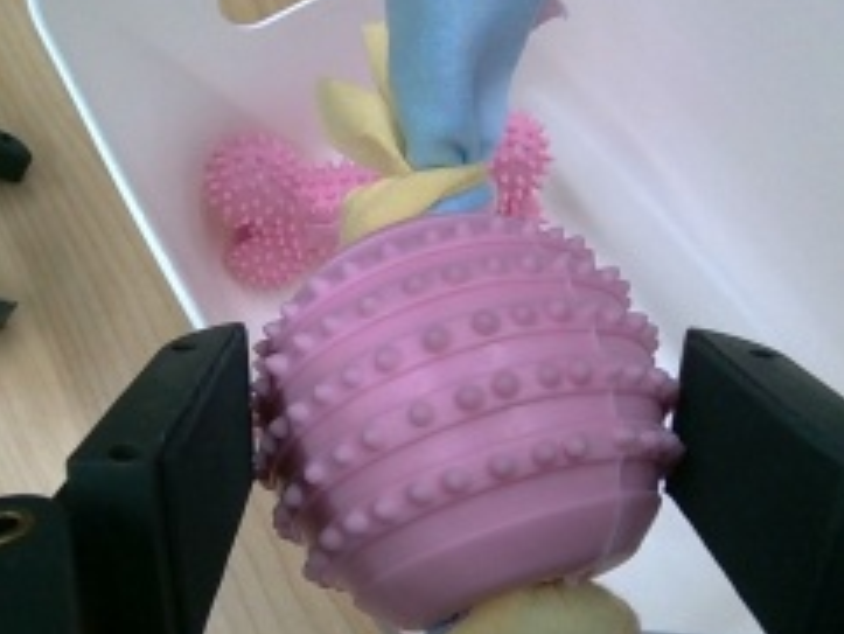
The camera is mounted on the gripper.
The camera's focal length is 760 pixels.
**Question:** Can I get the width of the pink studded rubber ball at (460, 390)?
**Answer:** Approx. 5.3 centimetres

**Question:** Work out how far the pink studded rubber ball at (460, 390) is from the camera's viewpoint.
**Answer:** Approx. 8.3 centimetres

